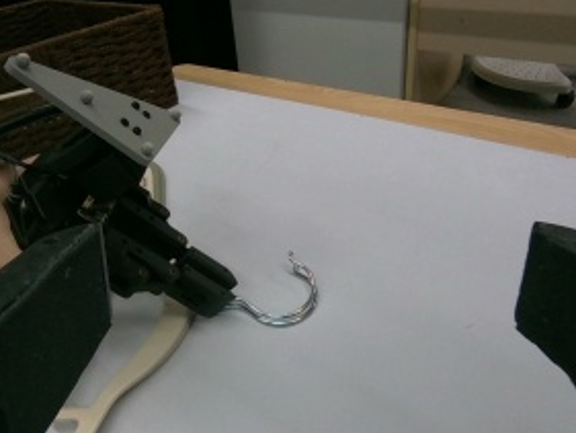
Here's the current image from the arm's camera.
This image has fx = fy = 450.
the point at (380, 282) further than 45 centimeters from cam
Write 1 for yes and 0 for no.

0

